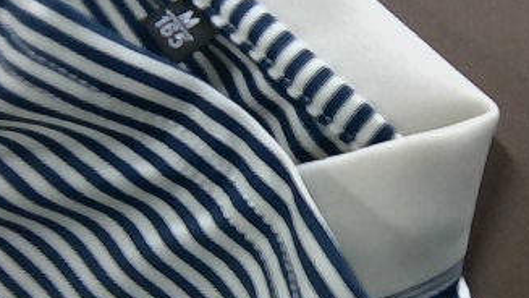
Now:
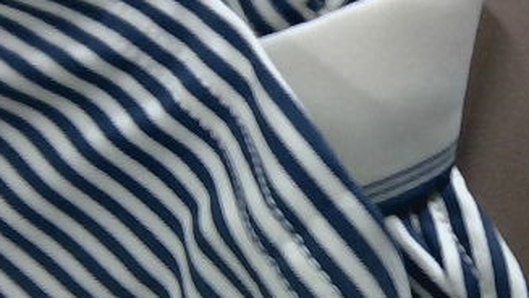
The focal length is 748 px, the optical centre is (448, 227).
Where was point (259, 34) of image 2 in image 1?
[298, 162]
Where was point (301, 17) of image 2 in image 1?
[334, 145]
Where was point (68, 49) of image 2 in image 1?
[136, 165]
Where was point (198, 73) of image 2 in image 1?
[245, 194]
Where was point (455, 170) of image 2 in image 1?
[461, 282]
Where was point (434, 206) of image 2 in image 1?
out of view
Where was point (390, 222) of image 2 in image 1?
out of view
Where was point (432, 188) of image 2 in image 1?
out of view
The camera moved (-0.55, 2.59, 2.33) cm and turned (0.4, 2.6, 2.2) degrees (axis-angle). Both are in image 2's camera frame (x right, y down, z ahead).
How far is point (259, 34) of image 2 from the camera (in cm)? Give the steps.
In image 1: (298, 162)
Lens distortion: small
Without the rotation = (298, 162) rotated by (-0.4, -2.6, -2.2) degrees = (260, 173)
Parallax in y = 173 - 34 = 139 px
Pixels from centre = 173 - 227 = -54 px
Depth = (focal length · move down - pixels from centre · move ahead) / parallax = (748 · 2.59 - (-54) · 2.33) / 139 = (1937.32 - (-125.82)) / 139 = 2063.14 / 139 = 14.8 cm
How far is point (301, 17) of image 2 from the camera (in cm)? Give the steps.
In image 1: (334, 145)
Lens distortion: small
Without the rotation = (334, 145) rotated by (-0.4, -2.6, -2.2) degrees = (296, 155)
Parallax in y = 155 - 17 = 138 px
Pixels from centre = 155 - 227 = -72 px
Depth = (focal length · move down - pixels from centre · move ahead) / parallax = (748 · 2.59 - (-72) · 2.33) / 138 = (1937.32 - (-167.76)) / 138 = 2105.08 / 138 = 15.3 cm
